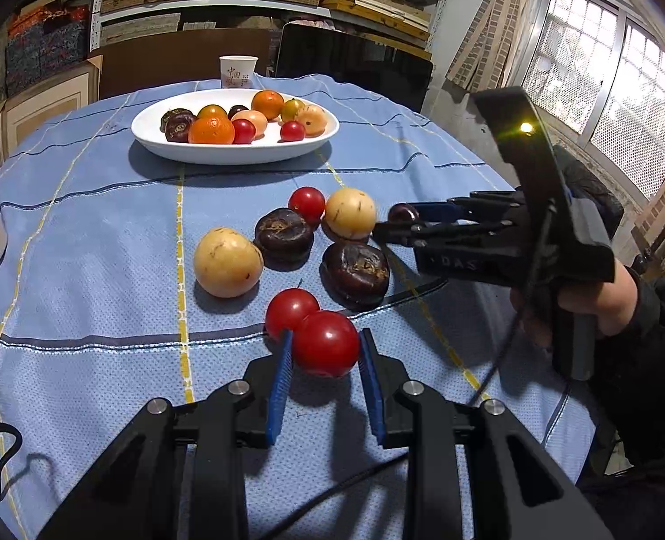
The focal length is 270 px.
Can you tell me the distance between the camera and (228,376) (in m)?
0.12

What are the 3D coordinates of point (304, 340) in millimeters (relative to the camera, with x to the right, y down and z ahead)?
(-11, 28, 106)

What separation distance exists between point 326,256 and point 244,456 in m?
0.13

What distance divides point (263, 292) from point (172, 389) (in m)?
0.08

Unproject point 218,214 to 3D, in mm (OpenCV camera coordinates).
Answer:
(-89, -44, 196)

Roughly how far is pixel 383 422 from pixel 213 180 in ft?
0.77

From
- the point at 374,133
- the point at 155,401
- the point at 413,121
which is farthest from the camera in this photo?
the point at 413,121

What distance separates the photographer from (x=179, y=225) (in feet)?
0.59

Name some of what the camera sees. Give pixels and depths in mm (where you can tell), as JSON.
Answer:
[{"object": "black cable", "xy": [2, 460]}, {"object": "red tomato", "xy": [326, 343], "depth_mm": 104}]

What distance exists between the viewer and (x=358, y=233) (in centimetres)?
20.1

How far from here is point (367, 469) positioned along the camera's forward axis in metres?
0.11

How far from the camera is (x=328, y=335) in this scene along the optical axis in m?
0.11

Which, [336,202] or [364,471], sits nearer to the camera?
[364,471]

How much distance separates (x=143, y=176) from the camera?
20.7cm

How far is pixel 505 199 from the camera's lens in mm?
176

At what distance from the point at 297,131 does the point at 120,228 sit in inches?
8.01

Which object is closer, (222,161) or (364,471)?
(364,471)

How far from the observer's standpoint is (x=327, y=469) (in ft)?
0.34
